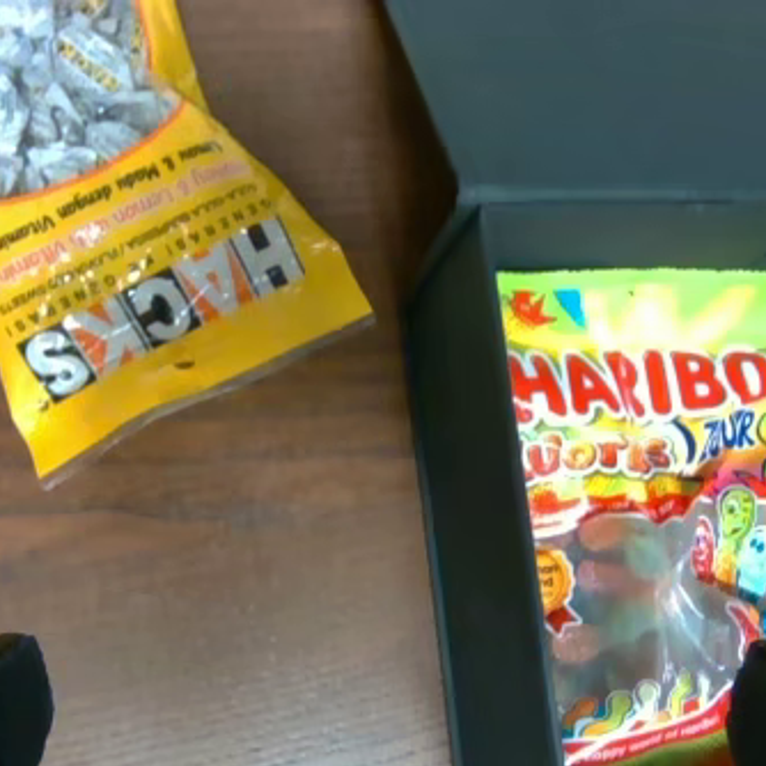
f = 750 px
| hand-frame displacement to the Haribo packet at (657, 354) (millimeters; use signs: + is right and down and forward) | (94, 22, 168) |
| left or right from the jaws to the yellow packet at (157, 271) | left |
